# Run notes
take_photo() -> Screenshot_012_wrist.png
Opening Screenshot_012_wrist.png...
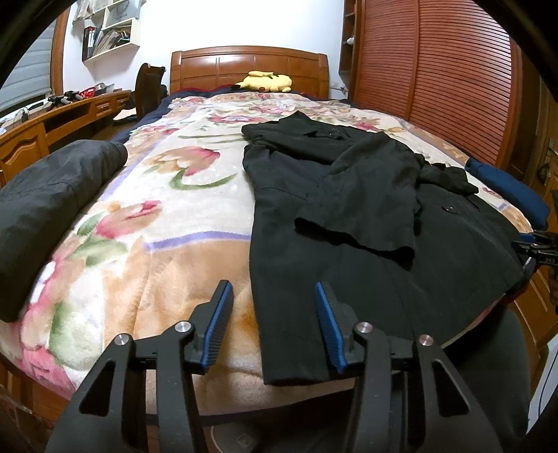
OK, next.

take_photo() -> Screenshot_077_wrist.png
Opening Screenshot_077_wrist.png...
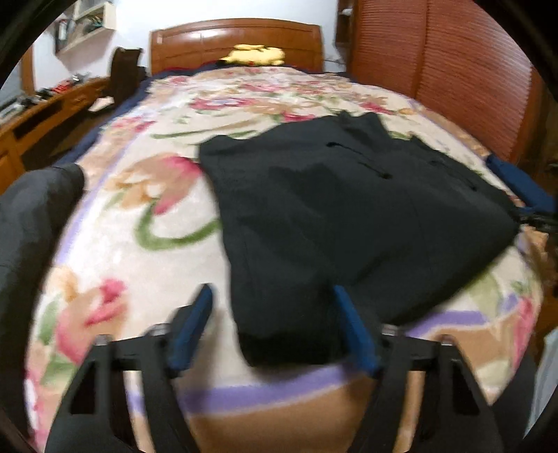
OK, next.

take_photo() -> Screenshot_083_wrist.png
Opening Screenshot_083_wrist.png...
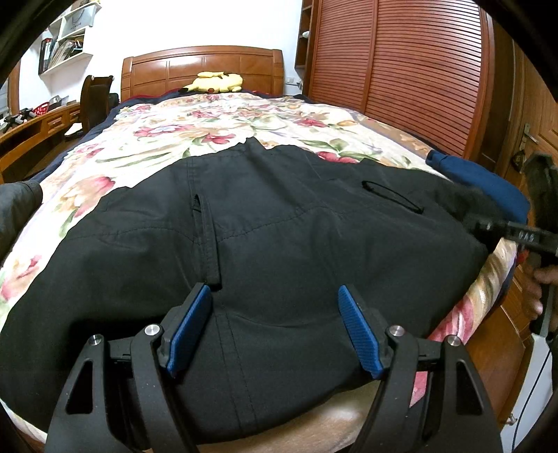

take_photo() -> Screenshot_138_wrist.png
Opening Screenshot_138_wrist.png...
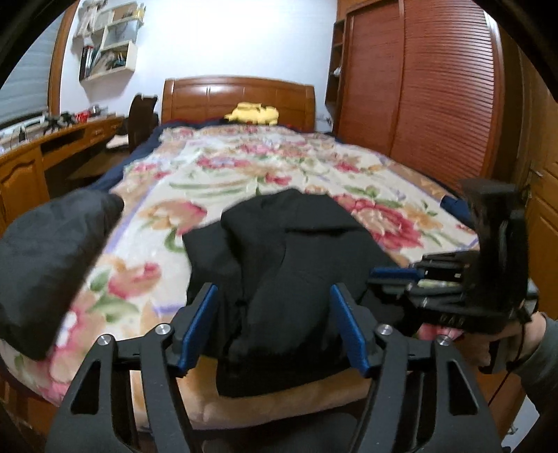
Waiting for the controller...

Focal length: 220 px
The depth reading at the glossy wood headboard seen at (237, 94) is 1.52 m.
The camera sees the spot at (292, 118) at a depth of 1.73 m.
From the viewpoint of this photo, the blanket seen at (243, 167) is 0.69 m away.
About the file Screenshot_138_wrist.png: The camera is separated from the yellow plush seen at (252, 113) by 1.50 m.
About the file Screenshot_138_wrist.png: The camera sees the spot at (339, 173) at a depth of 0.73 m.
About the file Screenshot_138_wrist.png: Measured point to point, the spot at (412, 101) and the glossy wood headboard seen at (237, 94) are 1.35 m apart.
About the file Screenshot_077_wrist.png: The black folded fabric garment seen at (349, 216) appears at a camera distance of 0.13 m.
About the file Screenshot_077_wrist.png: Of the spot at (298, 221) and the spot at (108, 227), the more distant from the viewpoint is the spot at (108, 227).
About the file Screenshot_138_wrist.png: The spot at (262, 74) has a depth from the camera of 1.53 m.
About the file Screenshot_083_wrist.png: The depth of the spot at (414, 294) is 0.12 m.
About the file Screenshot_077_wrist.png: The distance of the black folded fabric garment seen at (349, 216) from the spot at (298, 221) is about 0.03 m.
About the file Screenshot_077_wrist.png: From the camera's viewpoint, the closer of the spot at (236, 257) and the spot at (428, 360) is the spot at (428, 360).
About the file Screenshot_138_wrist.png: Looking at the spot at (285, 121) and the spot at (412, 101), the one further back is the spot at (285, 121).
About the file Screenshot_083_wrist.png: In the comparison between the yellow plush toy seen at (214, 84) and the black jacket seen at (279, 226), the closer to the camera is the black jacket.
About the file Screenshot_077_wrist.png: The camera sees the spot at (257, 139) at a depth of 0.24 m.
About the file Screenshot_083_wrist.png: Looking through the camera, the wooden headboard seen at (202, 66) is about 1.23 m away.
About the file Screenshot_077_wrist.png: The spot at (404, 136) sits 0.40 m from the camera.
